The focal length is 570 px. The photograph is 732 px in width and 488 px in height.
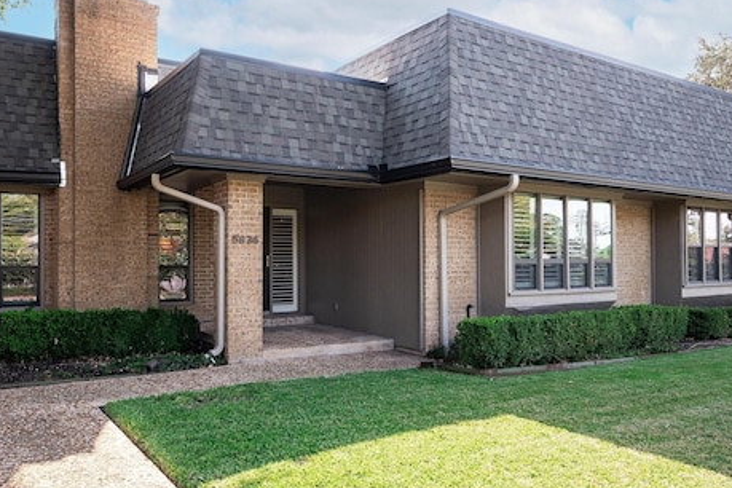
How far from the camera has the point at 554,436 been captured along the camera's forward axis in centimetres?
552

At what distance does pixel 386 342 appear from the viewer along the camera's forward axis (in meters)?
10.4

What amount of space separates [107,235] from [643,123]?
11086 mm

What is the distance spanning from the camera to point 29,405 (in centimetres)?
628

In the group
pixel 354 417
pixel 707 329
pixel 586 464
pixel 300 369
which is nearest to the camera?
pixel 586 464

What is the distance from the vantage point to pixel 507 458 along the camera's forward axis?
15.9 ft

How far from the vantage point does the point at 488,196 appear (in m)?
9.16

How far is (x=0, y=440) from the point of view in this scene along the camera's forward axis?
511 cm

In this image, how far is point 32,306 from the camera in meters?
9.79

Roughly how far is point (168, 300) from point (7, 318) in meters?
3.22

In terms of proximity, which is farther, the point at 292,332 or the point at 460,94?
the point at 292,332

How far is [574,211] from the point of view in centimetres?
1109

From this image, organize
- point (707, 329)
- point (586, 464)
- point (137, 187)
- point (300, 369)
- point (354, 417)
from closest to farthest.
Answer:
point (586, 464) < point (354, 417) < point (300, 369) < point (137, 187) < point (707, 329)

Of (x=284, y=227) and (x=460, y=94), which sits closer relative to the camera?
(x=460, y=94)

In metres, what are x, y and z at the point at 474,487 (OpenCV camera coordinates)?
(0.76, 1.74, 4.23)

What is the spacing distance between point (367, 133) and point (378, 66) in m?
2.16

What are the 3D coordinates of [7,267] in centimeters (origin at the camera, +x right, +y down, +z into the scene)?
(-634, 41, 964)

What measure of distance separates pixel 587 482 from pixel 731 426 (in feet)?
8.32

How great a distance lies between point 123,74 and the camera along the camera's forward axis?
10524 millimetres

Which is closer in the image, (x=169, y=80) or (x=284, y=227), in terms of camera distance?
(x=169, y=80)

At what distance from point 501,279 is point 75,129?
7.99 meters

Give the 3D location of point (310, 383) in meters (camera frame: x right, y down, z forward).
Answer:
(-0.74, 1.82, 7.53)

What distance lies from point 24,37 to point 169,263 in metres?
5.09
